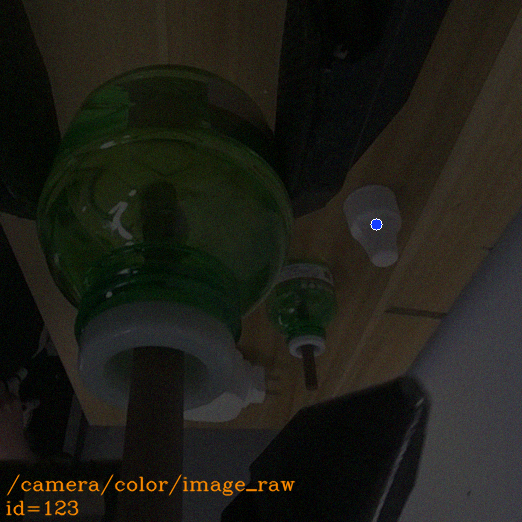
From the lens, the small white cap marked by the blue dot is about 25 centimeters away.
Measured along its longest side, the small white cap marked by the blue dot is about 4 centimeters.
